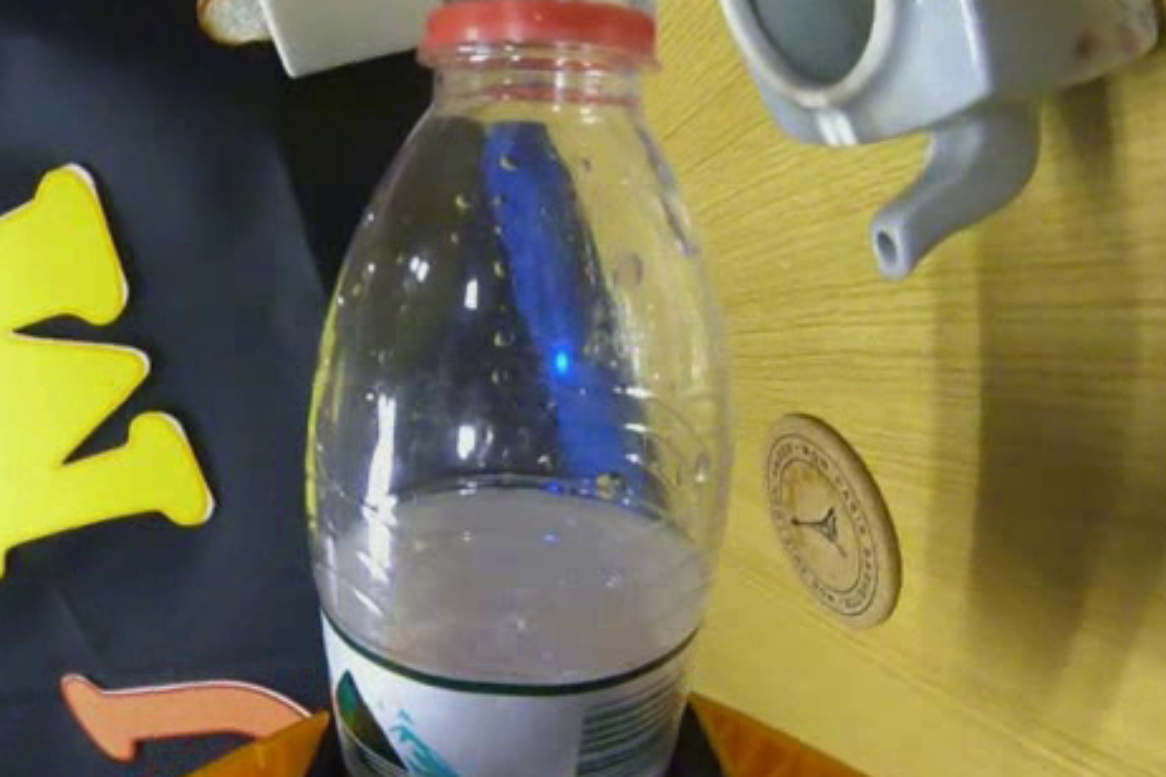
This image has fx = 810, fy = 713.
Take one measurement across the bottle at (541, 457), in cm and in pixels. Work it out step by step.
Real span ≈ 5.3 cm
Edges: (309, 457), (728, 457)
Span in pixels = 728 - 309 = 419 px
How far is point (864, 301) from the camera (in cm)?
22.2
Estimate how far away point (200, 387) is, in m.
0.662
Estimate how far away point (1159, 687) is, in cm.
12.9
